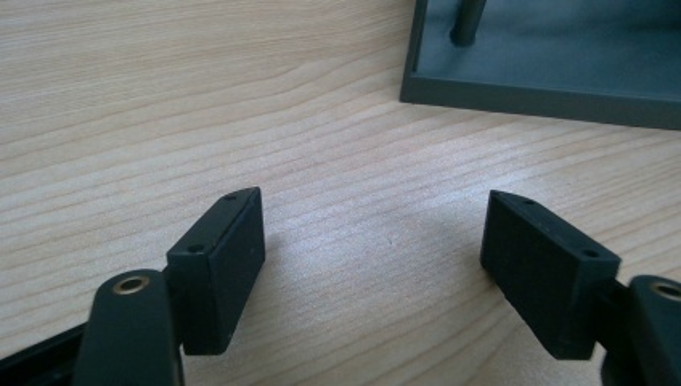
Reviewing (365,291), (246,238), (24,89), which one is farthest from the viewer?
(24,89)

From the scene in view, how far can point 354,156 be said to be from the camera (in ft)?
0.413

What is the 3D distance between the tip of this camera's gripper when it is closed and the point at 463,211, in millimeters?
31

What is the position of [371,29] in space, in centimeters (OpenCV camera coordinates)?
(1.4, -7.5, 16.0)

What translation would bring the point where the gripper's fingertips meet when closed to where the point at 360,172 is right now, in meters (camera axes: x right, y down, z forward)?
(-0.003, -0.015, 0.009)

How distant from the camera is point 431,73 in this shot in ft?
0.417

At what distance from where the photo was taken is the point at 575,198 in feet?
0.391

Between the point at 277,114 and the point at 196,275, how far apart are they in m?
0.084

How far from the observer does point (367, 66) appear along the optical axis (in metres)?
0.148

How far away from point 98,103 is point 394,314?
136 mm

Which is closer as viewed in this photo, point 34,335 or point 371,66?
point 34,335

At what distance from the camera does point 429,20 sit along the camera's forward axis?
0.429 ft

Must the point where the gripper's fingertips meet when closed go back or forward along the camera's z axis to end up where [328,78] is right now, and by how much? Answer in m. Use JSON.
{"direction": "forward", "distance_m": 0.031}

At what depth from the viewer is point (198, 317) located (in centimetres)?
6.6

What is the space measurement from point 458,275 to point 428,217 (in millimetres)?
20

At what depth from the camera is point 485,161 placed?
12.6 centimetres

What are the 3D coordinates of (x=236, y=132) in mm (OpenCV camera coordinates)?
(-39, -23, 130)

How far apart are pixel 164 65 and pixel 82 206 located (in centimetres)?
6.8

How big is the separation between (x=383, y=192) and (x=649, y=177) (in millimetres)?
96

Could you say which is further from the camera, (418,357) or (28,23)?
(28,23)

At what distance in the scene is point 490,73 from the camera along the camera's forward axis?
12.7 cm

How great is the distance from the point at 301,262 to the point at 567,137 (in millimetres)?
110

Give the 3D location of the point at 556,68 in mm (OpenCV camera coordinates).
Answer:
(80, -46, 128)

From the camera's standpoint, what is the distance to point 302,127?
13.2cm

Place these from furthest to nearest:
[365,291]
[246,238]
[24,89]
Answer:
[24,89], [365,291], [246,238]

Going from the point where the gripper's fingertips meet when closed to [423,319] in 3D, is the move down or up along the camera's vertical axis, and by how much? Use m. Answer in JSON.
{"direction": "down", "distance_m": 0.028}

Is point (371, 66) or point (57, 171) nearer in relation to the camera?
point (57, 171)
